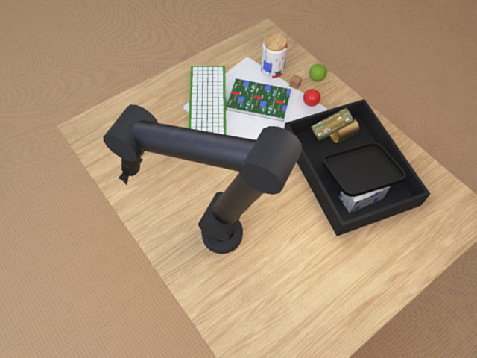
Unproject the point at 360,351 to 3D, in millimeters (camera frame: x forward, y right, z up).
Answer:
(1775, 493, -699)

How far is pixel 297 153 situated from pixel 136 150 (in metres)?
0.386

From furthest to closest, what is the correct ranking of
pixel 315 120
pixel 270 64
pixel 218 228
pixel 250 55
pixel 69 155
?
pixel 69 155, pixel 250 55, pixel 270 64, pixel 315 120, pixel 218 228

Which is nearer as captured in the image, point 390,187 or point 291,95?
point 390,187

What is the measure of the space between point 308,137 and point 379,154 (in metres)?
0.244

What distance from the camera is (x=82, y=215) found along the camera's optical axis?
207.2 centimetres

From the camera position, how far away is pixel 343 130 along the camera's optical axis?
1.445 meters

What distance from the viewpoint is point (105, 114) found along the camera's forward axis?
155.1cm

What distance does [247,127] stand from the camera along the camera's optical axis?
5.019 feet

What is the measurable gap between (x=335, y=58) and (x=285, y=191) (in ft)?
4.980

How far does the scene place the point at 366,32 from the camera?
2763mm

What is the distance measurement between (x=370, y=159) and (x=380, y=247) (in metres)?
0.275

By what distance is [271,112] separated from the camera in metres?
1.548

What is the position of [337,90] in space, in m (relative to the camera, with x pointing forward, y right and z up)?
(1.627, 0.367, 0.328)

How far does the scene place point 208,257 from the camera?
4.202ft

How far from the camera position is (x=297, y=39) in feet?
8.918

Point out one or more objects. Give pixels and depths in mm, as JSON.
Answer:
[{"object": "book", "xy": [258, 99], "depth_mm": 1577}, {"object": "can", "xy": [332, 124], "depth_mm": 1394}]
